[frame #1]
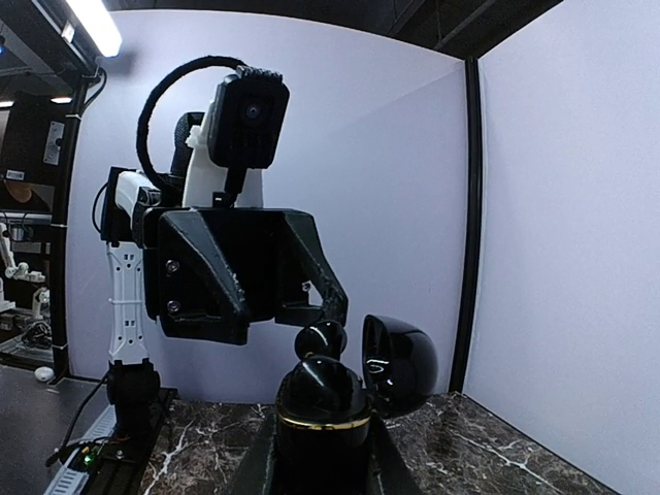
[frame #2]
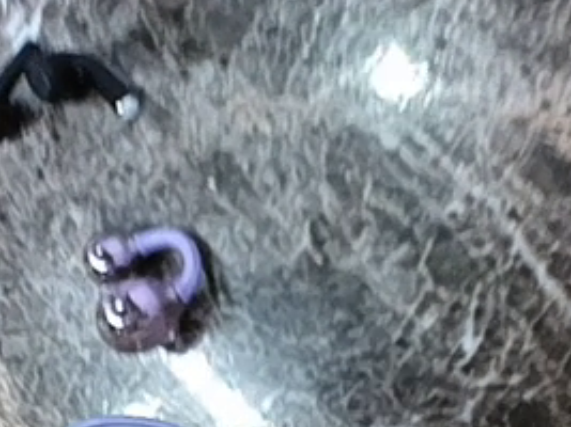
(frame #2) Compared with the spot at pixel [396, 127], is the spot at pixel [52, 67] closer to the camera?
no
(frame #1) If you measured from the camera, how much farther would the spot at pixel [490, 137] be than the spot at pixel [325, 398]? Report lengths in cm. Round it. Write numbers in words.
seventy-seven centimetres
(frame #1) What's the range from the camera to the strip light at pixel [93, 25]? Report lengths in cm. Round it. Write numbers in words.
fifty centimetres
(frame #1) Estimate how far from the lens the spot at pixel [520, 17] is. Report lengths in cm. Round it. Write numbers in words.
two hundred forty-eight centimetres
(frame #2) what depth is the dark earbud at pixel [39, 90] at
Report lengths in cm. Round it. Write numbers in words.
seventeen centimetres
